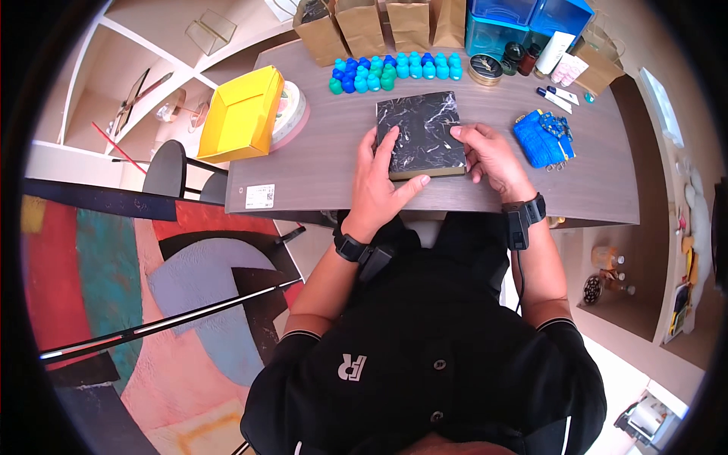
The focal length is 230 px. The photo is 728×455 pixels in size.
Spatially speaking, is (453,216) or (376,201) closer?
(376,201)

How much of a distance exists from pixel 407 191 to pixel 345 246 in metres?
0.126

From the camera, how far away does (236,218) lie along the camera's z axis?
0.878m

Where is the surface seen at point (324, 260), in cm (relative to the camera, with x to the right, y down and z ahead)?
(-8.8, 4.2, 39.5)

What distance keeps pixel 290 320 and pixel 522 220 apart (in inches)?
15.07

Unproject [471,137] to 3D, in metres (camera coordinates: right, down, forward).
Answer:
(0.130, -0.135, 0.280)

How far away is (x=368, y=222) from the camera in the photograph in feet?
1.160

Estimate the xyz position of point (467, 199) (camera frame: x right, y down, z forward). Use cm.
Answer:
(15.8, -6.2, 37.7)

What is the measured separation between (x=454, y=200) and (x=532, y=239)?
0.149 m

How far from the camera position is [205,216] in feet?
2.217

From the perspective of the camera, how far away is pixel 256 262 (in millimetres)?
843

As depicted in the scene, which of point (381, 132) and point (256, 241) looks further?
point (256, 241)

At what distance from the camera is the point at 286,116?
0.383 meters

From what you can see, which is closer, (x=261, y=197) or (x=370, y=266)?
(x=370, y=266)

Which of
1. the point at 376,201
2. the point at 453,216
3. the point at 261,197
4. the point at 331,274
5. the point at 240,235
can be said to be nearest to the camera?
the point at 376,201

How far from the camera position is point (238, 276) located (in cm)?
71.5

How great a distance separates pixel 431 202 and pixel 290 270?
2.811ft

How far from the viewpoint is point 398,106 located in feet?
1.098

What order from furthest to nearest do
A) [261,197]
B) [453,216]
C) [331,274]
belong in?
[453,216], [261,197], [331,274]

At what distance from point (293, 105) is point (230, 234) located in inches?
24.52

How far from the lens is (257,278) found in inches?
31.76

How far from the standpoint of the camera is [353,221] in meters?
0.360

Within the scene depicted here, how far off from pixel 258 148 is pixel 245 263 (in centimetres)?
57.9
